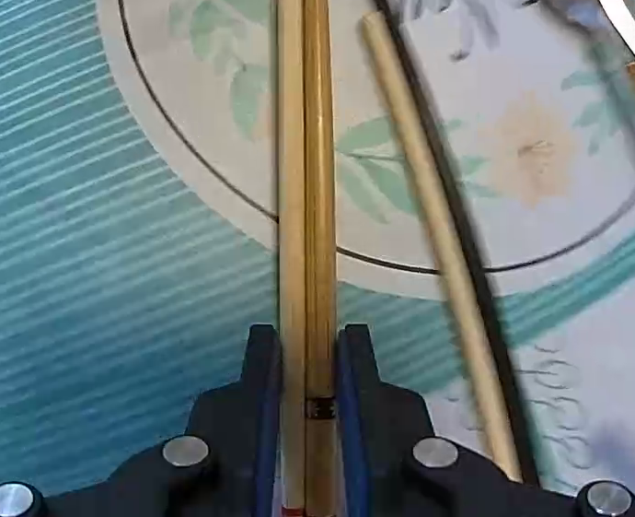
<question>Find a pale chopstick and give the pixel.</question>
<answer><435, 222></answer>
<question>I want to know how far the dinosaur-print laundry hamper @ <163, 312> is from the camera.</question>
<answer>not in view</answer>
